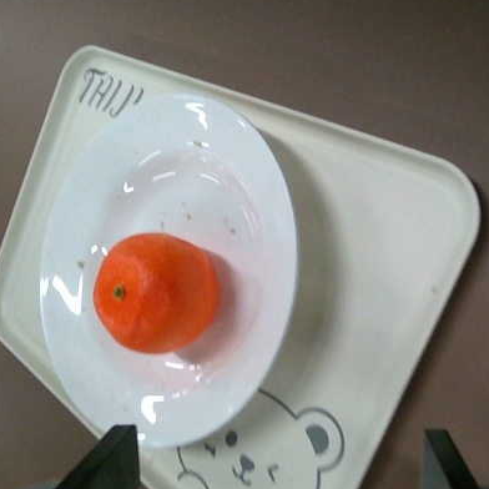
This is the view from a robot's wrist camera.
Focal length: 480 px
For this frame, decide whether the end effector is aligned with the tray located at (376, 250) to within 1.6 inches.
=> no
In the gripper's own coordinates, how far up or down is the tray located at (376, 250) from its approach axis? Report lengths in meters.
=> 0.05 meters up
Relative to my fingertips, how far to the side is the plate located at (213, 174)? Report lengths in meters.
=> 0.06 meters to the left
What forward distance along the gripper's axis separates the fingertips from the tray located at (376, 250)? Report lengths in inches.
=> about 5 inches
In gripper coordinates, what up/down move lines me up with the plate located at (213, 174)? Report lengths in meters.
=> 0.10 meters up
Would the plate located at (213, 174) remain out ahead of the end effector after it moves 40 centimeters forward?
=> no
